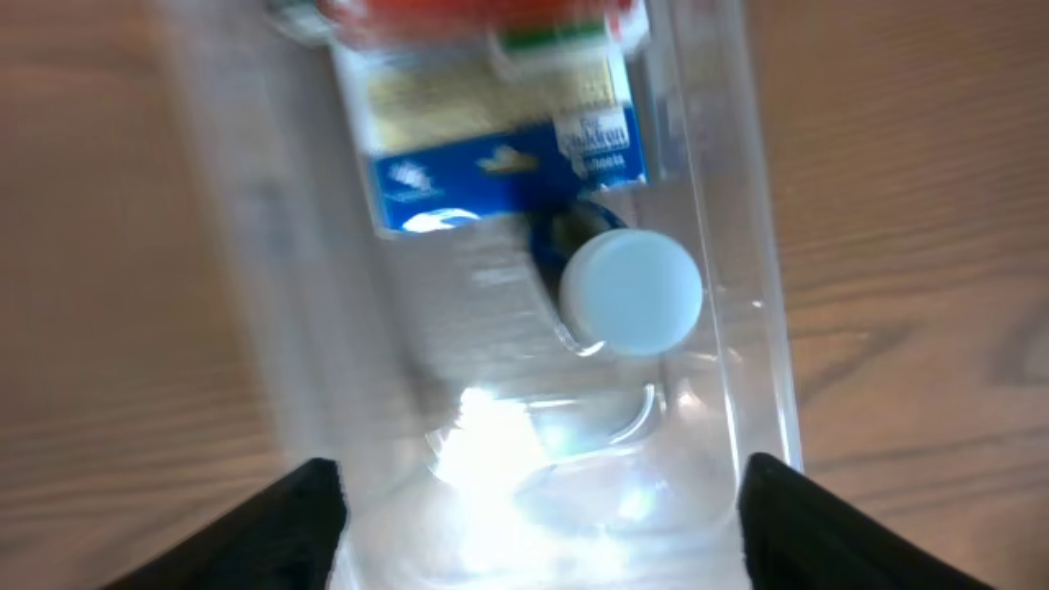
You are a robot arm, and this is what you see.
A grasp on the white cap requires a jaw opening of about 1.3 inches.
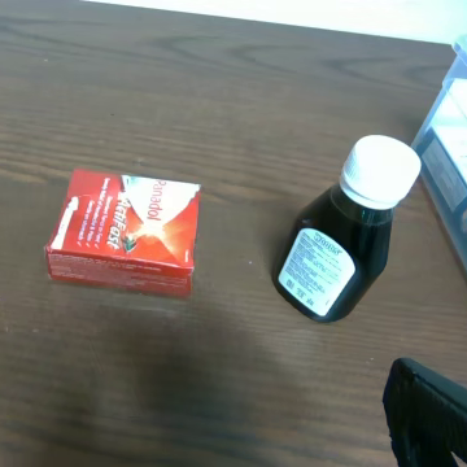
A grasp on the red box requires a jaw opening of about 3.1 inches.
